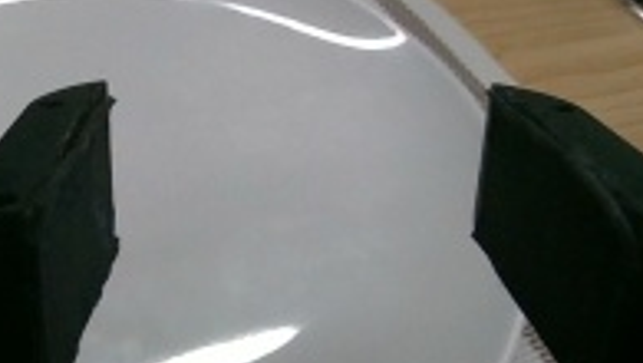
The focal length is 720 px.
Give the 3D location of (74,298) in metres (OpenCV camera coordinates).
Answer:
(-0.028, 0.013, 0.081)

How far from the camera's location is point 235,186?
0.644 ft

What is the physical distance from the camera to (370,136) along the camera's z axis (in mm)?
221

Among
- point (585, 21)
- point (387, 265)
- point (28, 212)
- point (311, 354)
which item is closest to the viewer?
point (28, 212)

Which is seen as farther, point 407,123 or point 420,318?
point 407,123

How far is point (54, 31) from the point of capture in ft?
0.711

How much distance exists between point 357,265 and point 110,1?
0.398ft

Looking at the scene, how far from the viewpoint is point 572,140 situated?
0.284ft

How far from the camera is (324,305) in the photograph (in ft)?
0.585

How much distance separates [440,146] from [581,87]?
0.092 metres

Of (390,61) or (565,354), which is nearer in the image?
(565,354)

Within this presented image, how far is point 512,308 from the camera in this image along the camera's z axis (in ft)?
0.575

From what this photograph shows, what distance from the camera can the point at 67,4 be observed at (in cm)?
22.4

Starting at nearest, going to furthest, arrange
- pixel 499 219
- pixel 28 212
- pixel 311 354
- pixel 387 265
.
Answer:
pixel 28 212 → pixel 499 219 → pixel 311 354 → pixel 387 265

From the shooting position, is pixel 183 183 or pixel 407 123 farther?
pixel 407 123

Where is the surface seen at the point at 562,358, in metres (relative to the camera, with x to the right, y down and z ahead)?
(0.026, 0.019, 0.086)

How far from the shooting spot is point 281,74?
23.2 centimetres

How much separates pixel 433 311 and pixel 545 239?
0.305 ft

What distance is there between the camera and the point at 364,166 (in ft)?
0.697

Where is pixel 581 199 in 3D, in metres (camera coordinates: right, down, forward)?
(0.027, 0.002, 0.081)

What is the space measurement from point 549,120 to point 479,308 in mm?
94

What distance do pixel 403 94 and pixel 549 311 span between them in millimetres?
148
